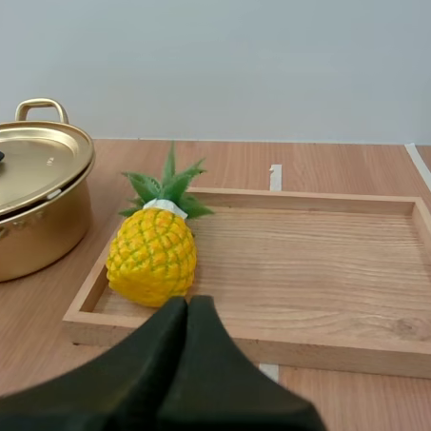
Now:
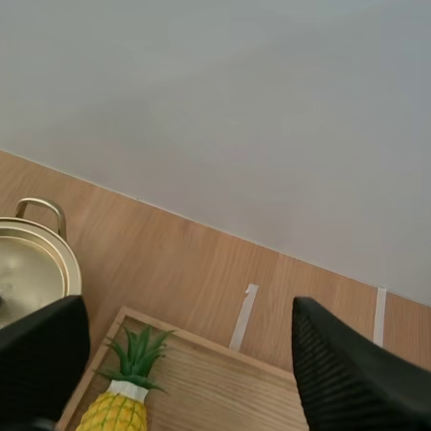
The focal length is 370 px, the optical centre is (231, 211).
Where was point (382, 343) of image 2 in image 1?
out of view
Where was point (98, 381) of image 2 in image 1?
hidden
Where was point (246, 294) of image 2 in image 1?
[272, 171]
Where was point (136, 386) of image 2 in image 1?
[172, 203]
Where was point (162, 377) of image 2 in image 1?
[202, 232]
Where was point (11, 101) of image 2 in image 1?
[3, 57]
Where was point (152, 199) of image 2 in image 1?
[153, 130]
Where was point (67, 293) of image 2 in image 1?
[77, 150]
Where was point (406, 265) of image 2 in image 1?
[420, 93]
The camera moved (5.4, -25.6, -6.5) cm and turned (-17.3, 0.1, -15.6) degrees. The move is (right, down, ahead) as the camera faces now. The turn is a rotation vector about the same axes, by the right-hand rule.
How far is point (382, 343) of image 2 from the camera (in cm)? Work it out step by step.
Match in image 1: out of view, so can't triangulate
Depth by eye ≈ 44.4 cm
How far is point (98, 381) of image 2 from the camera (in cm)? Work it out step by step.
Match in image 1: hidden, so can't triangulate
Depth by eye ≈ 36.7 cm
